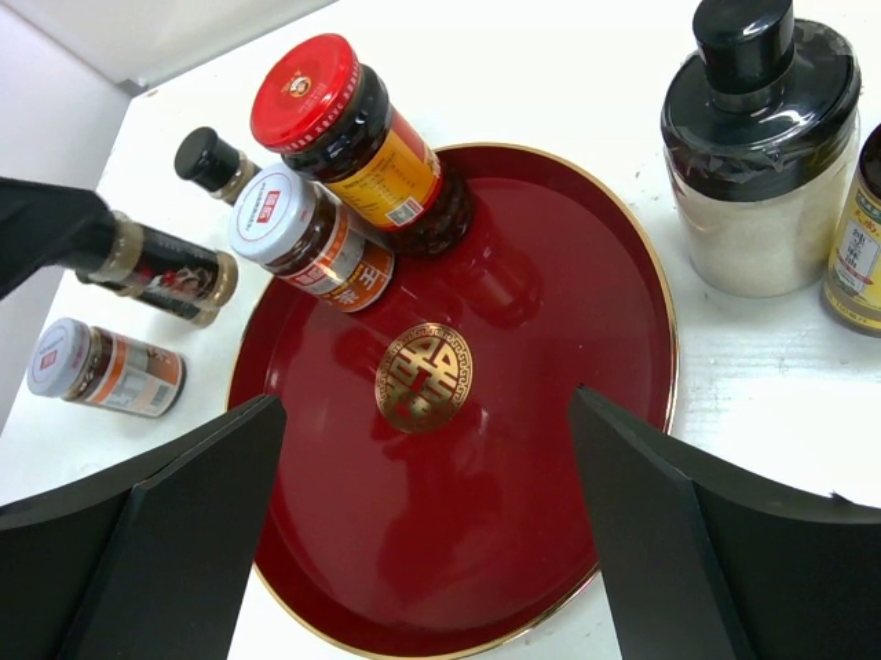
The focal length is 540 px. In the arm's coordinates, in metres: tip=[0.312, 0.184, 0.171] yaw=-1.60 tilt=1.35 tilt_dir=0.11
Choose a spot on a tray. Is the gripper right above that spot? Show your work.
Tray: pixel (427, 532)
Where the gripper would land: (590, 484)
Gap right in the image ≈ -0.093 m
Gap up in the image ≈ -0.017 m
Image right, in the arm's axes = (cos(yaw), sin(yaw)) = (cos(-1.60), sin(-1.60)) = (-0.029, -1.000)
Image up, in the arm's axes = (-sin(yaw), cos(yaw)) = (1.000, -0.029)
Move = gap right · image right + gap up · image up = -0.093 · (-0.029, -1.000) + (-0.017) · (1.000, -0.029) = (-0.014, 0.093) m
Target = tip + move = (0.312, 0.184) + (-0.014, 0.093) = (0.298, 0.277) m
Distance to move = √((-0.014)² + 0.093²) = 0.094 m
Lined up (within 0.02 m)? 0.094 ≥ 0.02, so no
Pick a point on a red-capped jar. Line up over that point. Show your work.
Red-capped jar: pixel (325, 113)
Where the gripper would land: (590, 484)
Gap right in the image ≈ -0.059 m
Gap up in the image ≈ 0.151 m
Image right, in the arm's axes = (cos(yaw), sin(yaw)) = (cos(-1.60), sin(-1.60)) = (-0.029, -1.000)
Image up, in the arm's axes = (-sin(yaw), cos(yaw)) = (1.000, -0.029)
Move = gap right · image right + gap up · image up = -0.059 · (-0.029, -1.000) + 0.151 · (1.000, -0.029) = (0.153, 0.055) m
Target = tip + move = (0.312, 0.184) + (0.153, 0.055) = (0.465, 0.239) m
Distance to move = √(0.153² + 0.055²) = 0.163 m
Lined up already (within 0.02 m)? 0.163 ≥ 0.02, so no
